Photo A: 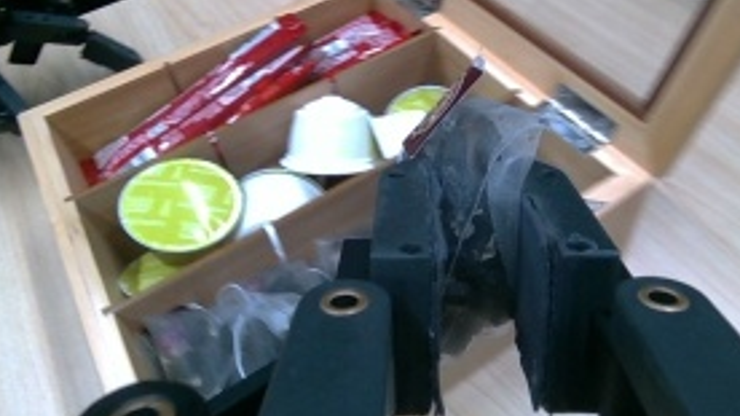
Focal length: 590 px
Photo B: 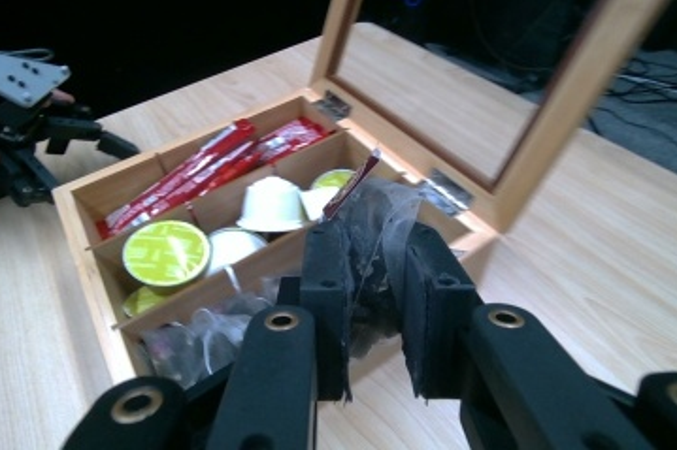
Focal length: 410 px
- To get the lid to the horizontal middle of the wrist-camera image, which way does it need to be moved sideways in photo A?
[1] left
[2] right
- [1]
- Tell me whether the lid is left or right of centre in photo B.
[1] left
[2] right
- [2]
